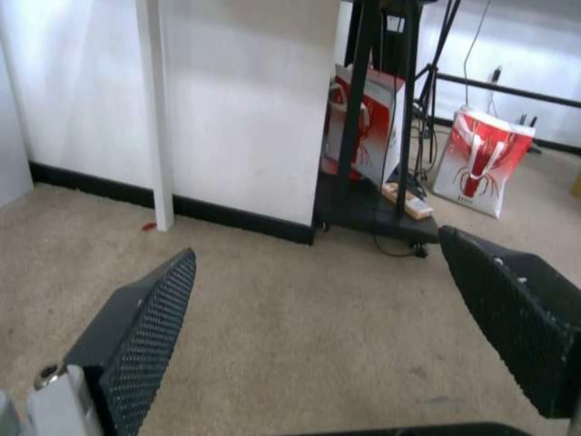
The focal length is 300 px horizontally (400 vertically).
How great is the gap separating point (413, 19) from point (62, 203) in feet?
3.587

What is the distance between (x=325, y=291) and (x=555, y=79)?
295.3 cm

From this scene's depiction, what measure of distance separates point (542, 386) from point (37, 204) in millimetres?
1120

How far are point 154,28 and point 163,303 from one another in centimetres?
72.7

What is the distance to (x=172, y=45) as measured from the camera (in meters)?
0.755

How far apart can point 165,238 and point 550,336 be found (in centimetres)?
86.6

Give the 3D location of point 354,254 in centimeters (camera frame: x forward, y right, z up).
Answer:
(92.2, 19.9, -7.1)

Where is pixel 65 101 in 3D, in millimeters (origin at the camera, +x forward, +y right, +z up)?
(835, -645, 264)

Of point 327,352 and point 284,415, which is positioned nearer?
point 284,415

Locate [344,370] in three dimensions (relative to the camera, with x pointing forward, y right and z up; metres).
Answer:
(0.605, 0.110, -0.226)

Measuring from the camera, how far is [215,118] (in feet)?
2.664

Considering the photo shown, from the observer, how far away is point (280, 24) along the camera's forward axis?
718mm

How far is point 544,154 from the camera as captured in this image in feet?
8.167

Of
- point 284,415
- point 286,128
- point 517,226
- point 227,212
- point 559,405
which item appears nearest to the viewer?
point 559,405

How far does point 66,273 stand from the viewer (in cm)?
67.7

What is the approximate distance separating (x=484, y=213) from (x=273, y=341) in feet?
3.819

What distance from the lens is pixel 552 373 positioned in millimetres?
73

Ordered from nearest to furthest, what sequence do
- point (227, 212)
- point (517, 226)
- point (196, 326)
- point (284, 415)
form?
point (284, 415), point (196, 326), point (227, 212), point (517, 226)

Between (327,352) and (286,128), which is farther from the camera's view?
(286,128)

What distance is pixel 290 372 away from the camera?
58.3 centimetres

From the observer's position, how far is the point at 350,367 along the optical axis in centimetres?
61.2

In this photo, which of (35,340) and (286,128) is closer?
(35,340)

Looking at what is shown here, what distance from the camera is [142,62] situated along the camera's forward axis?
26.84 inches
